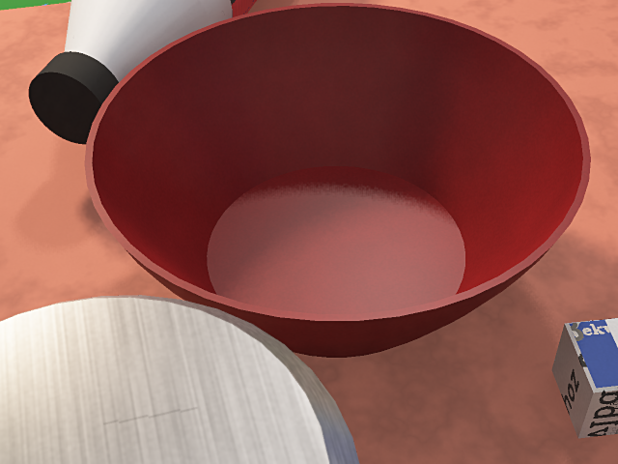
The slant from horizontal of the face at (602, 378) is 0°.
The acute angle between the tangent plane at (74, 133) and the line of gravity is 0°.
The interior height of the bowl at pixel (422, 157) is 0.049 m.
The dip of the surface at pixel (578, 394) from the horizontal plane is 90°.
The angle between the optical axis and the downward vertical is 46°.
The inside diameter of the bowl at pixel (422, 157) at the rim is 0.139 m.
